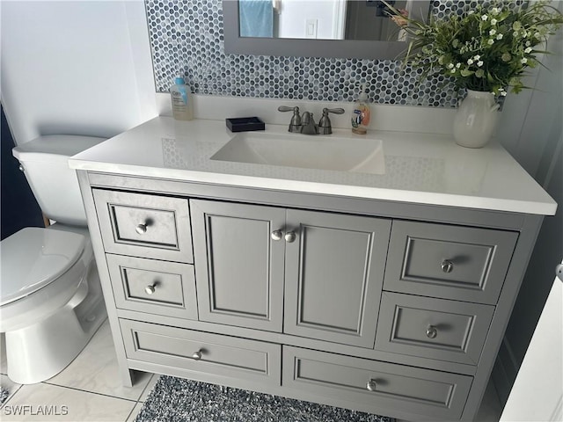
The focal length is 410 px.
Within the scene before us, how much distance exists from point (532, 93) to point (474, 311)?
774 millimetres

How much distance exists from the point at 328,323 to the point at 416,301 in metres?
0.27

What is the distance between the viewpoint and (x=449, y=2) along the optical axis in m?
1.30

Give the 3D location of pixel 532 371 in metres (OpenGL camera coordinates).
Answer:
(0.45, -0.29, -0.73)

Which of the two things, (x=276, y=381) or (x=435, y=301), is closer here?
(x=435, y=301)

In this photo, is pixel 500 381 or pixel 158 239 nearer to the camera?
pixel 158 239

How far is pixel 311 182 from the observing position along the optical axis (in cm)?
103

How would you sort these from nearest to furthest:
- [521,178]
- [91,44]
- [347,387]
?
[521,178] → [347,387] → [91,44]

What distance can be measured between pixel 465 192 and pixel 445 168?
17 centimetres

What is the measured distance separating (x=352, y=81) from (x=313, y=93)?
14 centimetres

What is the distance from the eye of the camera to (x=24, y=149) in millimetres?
1627

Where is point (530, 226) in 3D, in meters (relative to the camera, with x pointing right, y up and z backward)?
(0.60, -0.04, -0.99)

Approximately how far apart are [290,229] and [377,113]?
2.03 ft

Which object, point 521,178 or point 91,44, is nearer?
point 521,178

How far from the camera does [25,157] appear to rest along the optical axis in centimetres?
162

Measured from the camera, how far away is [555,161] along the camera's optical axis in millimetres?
1283

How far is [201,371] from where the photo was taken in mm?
1460

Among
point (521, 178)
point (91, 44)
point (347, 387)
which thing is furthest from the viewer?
point (91, 44)

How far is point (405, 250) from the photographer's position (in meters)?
1.08

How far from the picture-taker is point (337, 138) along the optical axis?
1404 millimetres

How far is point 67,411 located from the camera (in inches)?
58.2

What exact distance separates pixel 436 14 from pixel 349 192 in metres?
0.73

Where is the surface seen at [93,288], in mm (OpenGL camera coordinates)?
(-876, -363, -1909)
